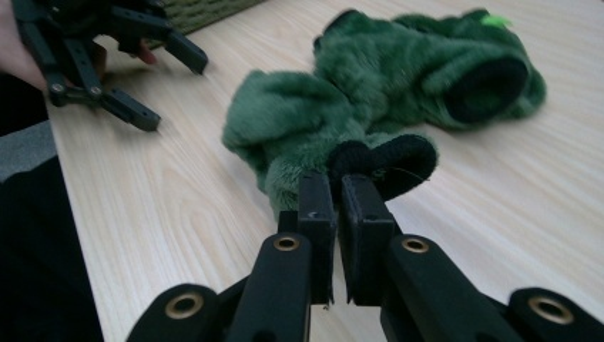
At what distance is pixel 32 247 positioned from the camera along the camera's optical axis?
29.4 cm

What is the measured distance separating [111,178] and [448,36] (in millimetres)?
290

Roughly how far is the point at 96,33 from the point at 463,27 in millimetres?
300

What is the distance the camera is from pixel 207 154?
0.240m

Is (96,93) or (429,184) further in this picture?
(96,93)

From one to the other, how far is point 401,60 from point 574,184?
0.130 metres

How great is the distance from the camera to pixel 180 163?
239 mm

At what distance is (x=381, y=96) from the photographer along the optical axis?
20.5 centimetres

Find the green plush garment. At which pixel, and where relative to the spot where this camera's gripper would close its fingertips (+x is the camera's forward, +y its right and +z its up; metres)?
(385, 86), offset (0.092, 0.047, 0.062)

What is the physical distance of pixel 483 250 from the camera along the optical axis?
169 millimetres

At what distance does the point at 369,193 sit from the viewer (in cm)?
8.5

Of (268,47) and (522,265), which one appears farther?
(268,47)

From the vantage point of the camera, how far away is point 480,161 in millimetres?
204

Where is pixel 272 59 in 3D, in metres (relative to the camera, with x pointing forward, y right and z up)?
(0.311, -0.029, 0.112)

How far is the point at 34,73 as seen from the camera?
0.783ft

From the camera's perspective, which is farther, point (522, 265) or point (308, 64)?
point (308, 64)

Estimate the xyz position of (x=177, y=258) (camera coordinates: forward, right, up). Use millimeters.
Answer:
(190, -76, -54)

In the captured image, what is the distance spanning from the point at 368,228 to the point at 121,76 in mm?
352
